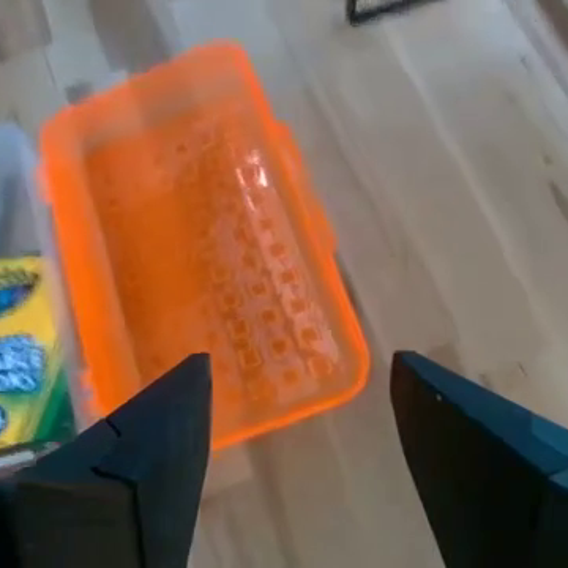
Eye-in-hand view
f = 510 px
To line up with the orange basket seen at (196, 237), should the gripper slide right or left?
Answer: Left
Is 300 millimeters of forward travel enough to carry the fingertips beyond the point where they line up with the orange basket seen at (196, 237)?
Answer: Yes
